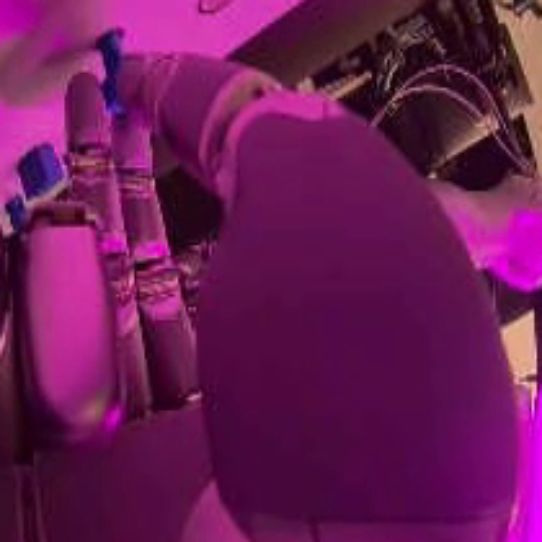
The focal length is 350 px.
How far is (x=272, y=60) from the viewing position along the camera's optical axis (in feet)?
1.06

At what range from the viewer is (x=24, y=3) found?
0.07 m

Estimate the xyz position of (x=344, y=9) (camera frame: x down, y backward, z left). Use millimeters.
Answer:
(-198, -296, -78)

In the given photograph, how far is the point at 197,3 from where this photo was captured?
127 millimetres

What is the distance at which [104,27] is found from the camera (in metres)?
0.10

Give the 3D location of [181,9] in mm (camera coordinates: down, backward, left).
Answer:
(-88, -124, 35)

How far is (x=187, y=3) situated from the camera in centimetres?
12.3

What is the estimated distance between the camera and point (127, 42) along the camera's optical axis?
12.0cm

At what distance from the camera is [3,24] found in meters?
0.07

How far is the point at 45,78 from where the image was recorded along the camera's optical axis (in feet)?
0.34

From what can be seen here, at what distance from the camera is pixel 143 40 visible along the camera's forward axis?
12.6 centimetres

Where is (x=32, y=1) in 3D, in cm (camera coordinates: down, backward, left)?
(-6.0, -7.0, 6.7)
